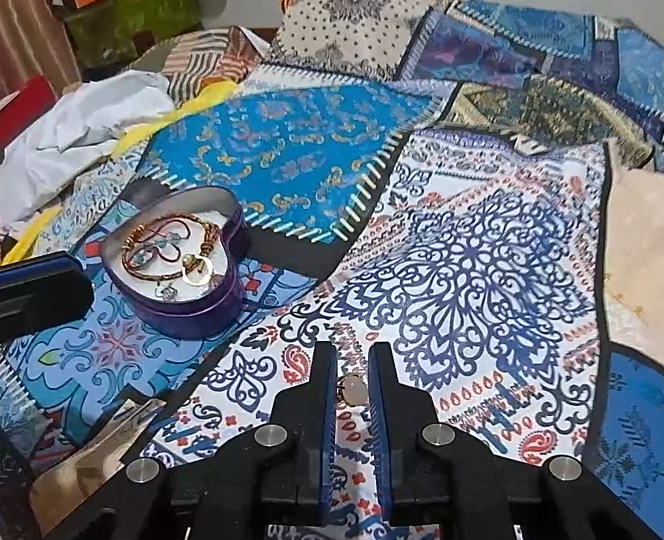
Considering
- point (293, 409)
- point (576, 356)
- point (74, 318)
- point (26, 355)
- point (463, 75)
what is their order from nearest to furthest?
1. point (293, 409)
2. point (74, 318)
3. point (576, 356)
4. point (26, 355)
5. point (463, 75)

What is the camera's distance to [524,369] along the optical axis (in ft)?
0.520

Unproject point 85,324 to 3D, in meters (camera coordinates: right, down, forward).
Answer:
(-0.165, 0.037, 0.238)

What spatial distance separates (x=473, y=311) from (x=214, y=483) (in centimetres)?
14.2

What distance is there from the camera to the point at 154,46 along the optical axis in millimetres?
1032

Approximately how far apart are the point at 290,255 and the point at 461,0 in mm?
617

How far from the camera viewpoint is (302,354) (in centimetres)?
17.8

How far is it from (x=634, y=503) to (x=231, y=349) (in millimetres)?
192

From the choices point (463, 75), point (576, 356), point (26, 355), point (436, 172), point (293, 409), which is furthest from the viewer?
point (463, 75)

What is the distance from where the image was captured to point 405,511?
6.4cm

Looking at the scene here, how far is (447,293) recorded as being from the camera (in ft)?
0.597

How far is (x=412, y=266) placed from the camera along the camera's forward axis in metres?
0.195

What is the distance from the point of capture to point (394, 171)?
0.979 feet

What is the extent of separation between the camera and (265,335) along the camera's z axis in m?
0.188

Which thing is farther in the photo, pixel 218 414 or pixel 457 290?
pixel 457 290

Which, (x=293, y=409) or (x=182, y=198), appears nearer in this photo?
(x=293, y=409)

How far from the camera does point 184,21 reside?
1426mm

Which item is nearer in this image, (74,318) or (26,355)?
(74,318)

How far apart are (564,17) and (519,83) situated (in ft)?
1.300

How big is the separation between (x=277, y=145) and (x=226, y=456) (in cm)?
29.7

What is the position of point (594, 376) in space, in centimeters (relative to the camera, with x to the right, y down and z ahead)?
(11.6, 4.9, 15.1)

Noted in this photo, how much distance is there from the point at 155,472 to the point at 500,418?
0.134 meters

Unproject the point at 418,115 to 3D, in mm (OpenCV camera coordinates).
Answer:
(87, -156, 389)
